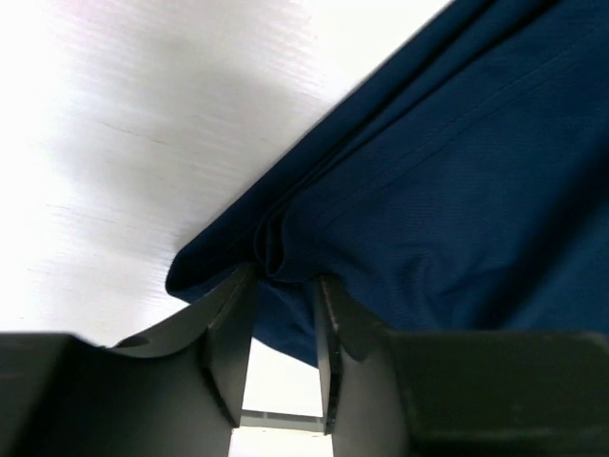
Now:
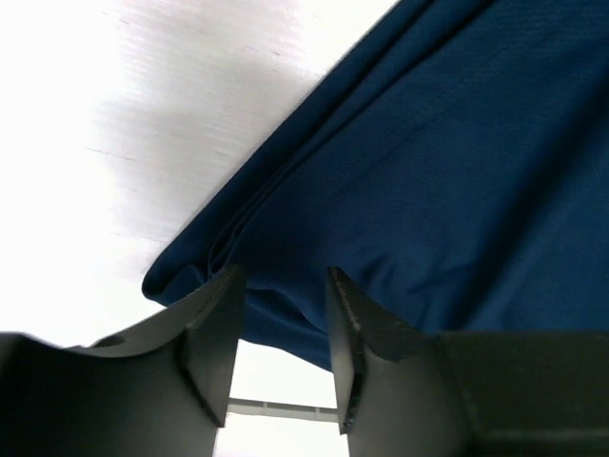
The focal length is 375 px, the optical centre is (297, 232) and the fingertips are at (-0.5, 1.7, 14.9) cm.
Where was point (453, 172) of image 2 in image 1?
[505, 168]
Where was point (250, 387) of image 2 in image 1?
[255, 395]
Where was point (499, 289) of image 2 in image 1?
[533, 293]
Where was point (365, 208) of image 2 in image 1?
[408, 204]
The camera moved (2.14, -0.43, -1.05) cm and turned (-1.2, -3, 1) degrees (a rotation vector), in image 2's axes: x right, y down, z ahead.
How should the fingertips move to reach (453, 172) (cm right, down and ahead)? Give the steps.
In image 1: (505, 168)
Lens distortion: small
Without the rotation = (505, 168) rotated by (1.2, 3, -1) degrees = (531, 154)
Parallax in x = 531 − 453 = 78 px
Pixels from centre = 531 − 297 = 234 px
Depth = (focal length × move right − pixels from centre × move ahead) ÷ parallax = (375 × 2.14 − 234 × (-1.05)) ÷ 78 = (802.5 − (-245.7)) ÷ 78 = 1048.2 ÷ 78 = 13.4 cm
Right of the camera = (x − centre x) × depth ÷ focal length = (453 − 297) × 13.4 ÷ 375 = 5.6 cm
Down from the camera = (y − centre y) × depth ÷ focal length = (172 − 232) × 13.4 ÷ 375 = -2.1 cm
From the fingertips = (right, down, depth) − fingertips = (5.6, -2.1, 13.4) − (-0.5, 1.7, 14.9) = (6.1, -3.8, -1.5) cm
Between the fingers? no
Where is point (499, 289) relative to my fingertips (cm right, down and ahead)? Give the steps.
In image 1: (533, 293)
Lens distortion: small
Without the rotation = (533, 293) rotated by (1.2, 3, -1) degrees = (562, 283)
Parallax in x = 562 − 499 = 63 px
Pixels from centre = 562 − 297 = 265 px
Depth = (focal length × move right − pixels from centre × move ahead) ÷ parallax = (375 × 2.14 − 265 × (-1.05)) ÷ 63 = (802.5 − (-278.25)) ÷ 63 = 1080.75 ÷ 63 = 17.2 cm
Right of the camera = (x − centre x) × depth ÷ focal length = (499 − 297) × 17.2 ÷ 375 = 9.3 cm
Down from the camera = (y − centre y) × depth ÷ focal length = (289 − 232) × 17.2 ÷ 375 = 2.6 cm
From the fingertips = (right, down, depth) − fingertips = (9.3, 2.6, 17.2) − (-0.5, 1.7, 14.9) = (9.8, 0.9, 2.3) cm
Between the fingers? no
